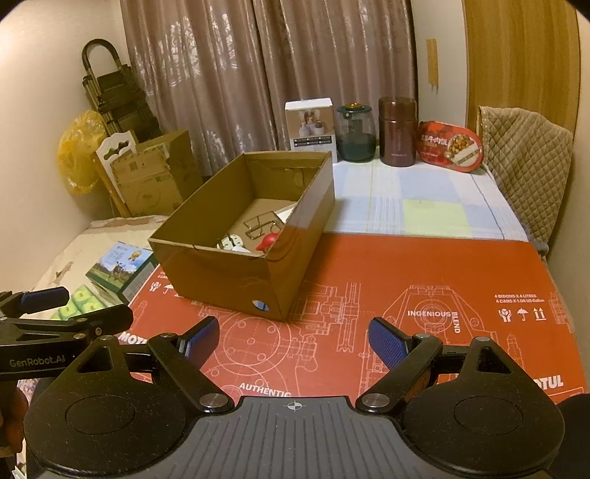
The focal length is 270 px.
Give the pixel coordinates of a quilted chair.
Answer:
[523, 162]

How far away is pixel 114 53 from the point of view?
1298 millimetres

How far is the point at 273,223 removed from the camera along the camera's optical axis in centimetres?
59.5

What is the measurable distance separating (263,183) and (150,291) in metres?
0.36

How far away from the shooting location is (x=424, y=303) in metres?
0.38

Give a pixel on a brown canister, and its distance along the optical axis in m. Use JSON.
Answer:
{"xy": [398, 131], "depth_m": 0.664}

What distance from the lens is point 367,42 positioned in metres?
1.15

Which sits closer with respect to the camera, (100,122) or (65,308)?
(65,308)

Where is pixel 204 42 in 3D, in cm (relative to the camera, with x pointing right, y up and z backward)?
(-57.5, 135.9, -130.5)

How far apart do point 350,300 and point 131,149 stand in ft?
5.28

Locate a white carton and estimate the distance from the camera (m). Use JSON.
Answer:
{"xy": [311, 126], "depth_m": 0.713}

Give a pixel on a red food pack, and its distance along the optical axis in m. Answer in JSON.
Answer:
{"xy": [450, 145], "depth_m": 0.649}

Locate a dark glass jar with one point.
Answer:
[356,134]

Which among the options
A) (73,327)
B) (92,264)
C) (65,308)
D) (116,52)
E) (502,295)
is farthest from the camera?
(116,52)

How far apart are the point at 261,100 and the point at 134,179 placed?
91.2 centimetres

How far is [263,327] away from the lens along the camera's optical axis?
0.40 metres

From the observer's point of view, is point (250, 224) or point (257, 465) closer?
point (257, 465)

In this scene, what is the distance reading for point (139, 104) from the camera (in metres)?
1.61

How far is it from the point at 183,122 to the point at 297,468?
211.1 cm

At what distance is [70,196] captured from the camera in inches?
49.80

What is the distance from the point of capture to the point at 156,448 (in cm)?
3.8

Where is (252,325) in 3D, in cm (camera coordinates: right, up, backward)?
(-6.3, -10.6, -40.2)
